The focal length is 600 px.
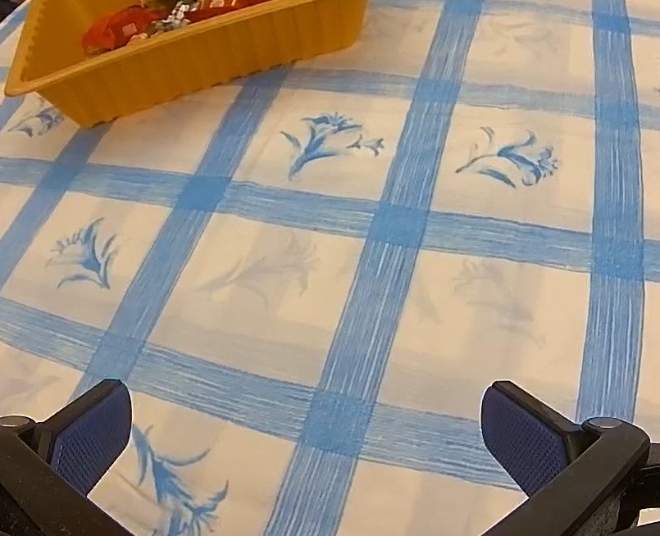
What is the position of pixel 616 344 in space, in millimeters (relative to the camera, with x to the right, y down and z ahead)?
(133, 36, 262)

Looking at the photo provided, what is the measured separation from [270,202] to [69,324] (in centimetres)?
13.4

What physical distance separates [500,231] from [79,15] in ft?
1.383

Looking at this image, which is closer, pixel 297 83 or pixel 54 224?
pixel 54 224

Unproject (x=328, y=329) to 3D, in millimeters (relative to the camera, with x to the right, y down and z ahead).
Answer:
(-1, 30, 293)

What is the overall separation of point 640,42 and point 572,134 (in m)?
0.124

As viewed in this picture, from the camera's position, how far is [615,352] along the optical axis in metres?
0.260

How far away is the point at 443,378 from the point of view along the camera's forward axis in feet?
0.882

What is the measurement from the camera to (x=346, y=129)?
371mm

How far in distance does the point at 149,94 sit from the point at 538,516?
0.401m

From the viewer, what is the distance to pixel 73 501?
0.220 ft

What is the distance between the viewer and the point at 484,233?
0.310 m

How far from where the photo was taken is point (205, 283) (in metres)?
0.320

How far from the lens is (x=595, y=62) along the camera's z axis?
37.6cm

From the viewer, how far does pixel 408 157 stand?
34.9cm

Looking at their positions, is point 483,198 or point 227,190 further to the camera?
point 227,190

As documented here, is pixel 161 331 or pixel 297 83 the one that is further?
pixel 297 83
